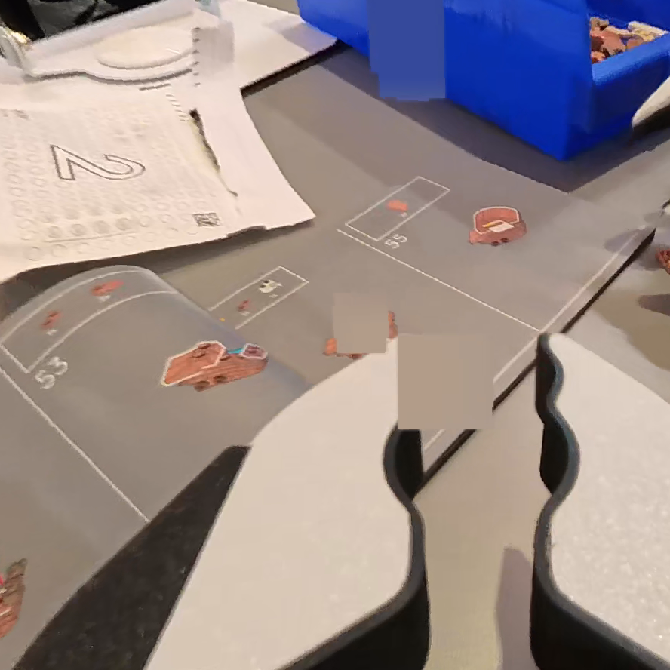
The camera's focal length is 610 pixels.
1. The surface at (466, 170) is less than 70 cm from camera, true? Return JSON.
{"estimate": true}
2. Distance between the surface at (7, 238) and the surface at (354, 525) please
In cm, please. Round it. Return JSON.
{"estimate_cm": 26}
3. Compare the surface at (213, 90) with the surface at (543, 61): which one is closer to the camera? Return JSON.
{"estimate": "surface at (543, 61)"}
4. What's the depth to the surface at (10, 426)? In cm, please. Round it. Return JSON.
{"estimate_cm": 21}
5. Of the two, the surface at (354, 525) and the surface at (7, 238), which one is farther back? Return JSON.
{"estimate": "surface at (7, 238)"}
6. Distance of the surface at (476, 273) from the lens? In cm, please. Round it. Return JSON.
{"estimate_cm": 27}
